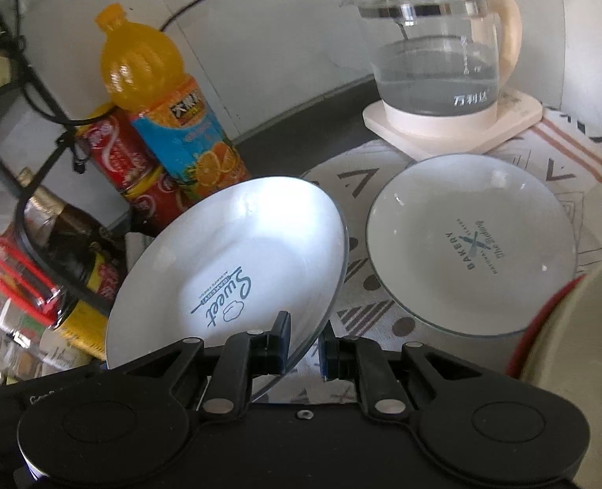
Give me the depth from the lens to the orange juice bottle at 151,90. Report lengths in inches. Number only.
8.9

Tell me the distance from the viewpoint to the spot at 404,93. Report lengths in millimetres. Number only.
258

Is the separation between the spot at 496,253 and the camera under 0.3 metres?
yes

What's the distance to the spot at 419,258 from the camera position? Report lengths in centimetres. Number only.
22.8

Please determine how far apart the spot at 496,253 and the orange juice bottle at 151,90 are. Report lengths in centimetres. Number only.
34.3

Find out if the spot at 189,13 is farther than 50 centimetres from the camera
no

